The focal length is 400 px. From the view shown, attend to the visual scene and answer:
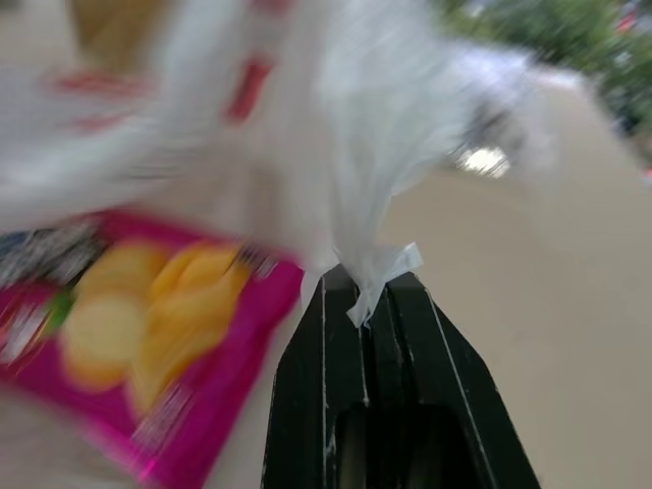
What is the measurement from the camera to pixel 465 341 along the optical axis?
0.06m

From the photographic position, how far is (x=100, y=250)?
163 mm

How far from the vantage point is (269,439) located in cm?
5.4

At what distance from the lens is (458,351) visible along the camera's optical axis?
0.06 m

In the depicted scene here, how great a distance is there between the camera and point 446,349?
0.204 ft

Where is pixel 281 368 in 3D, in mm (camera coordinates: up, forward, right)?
(-19, 61, -6)

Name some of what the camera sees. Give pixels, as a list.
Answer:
- pink chip packet (132, 336)

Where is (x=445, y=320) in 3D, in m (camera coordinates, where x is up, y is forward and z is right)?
(-0.013, 0.066, 0.021)

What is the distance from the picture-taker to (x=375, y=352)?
0.206 feet

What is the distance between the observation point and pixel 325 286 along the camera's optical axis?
0.241 ft

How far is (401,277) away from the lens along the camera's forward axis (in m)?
0.07

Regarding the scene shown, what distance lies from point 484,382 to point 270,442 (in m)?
0.03

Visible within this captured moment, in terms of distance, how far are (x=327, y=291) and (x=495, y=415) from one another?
0.107 feet
